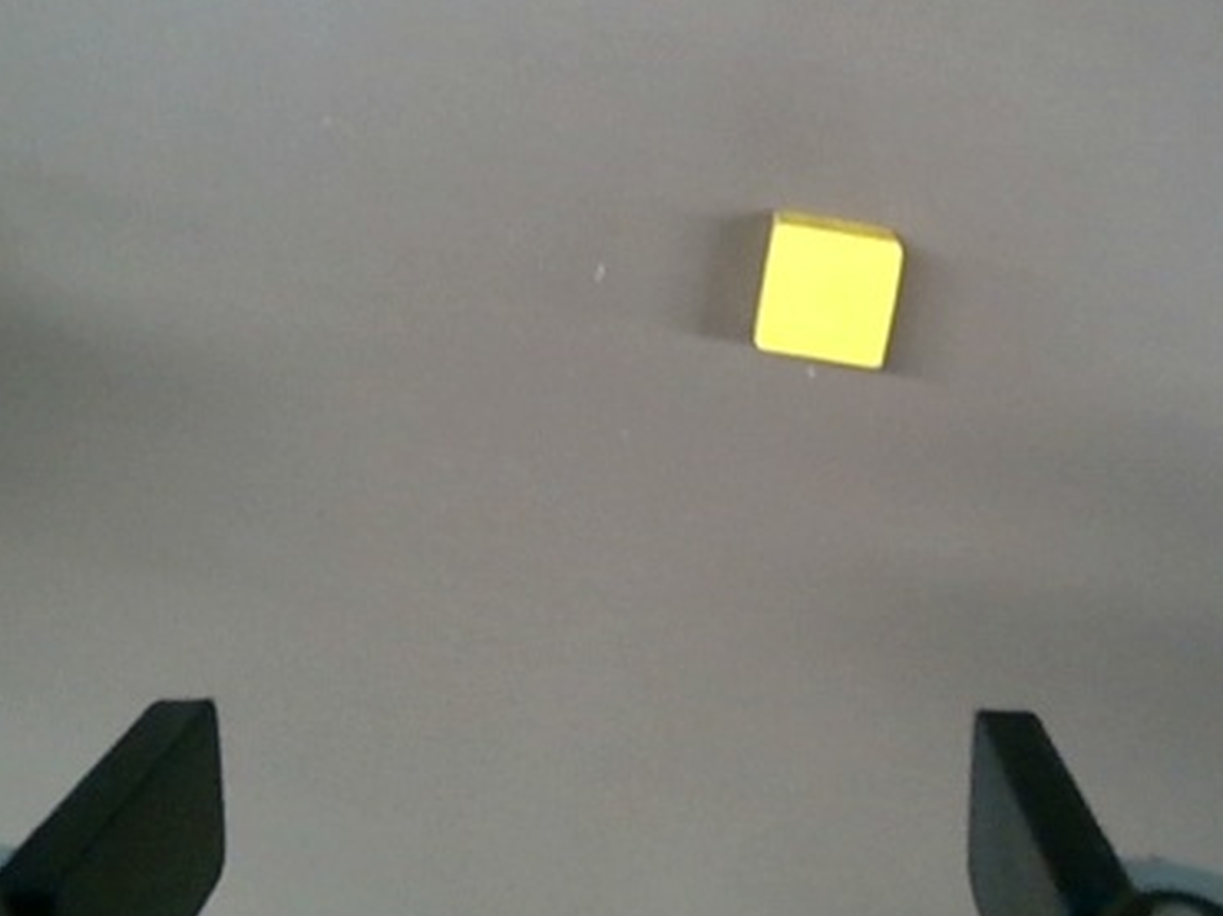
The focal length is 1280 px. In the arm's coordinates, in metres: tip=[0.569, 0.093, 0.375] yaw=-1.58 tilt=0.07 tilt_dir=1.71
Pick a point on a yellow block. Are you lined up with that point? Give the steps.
Yellow block: at (828, 302)
Spot straight below the gripper: (720, 306)
Gap right in the picture ≈ 0.043 m
Gap up in the picture ≈ 0.007 m
Picture right, in the arm's axes = (cos(yaw), sin(yaw)) = (cos(-1.58), sin(-1.58)) = (-0.009, -1.000)
Picture up, in the arm's axes = (-sin(yaw), cos(yaw)) = (1.000, -0.009)
Move = gap right × picture right + gap up × picture up = 0.043 × (-0.009, -1.000) + 0.007 × (1.000, -0.009) = (0.007, -0.043) m
Goal = tip + move = (0.569, 0.093) + (0.007, -0.043) = (0.576, 0.050) m
Distance to move = √(0.007² + (-0.043)²) = 0.044 m
Lined up (within 0.02 m)? 0.044 ≥ 0.02, so no
